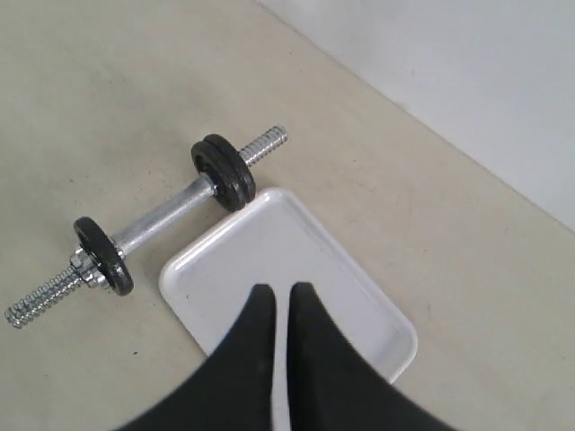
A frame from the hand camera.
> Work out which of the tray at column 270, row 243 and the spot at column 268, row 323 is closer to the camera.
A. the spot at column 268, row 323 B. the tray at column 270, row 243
A.
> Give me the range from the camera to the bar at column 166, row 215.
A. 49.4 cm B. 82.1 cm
A.
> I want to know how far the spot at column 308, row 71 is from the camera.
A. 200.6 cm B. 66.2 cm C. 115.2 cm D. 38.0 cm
B.
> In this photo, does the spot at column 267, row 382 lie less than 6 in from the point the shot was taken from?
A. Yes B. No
A.
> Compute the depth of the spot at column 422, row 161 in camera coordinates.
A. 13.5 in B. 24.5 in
B.
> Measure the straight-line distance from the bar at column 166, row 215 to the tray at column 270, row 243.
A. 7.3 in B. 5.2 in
B.
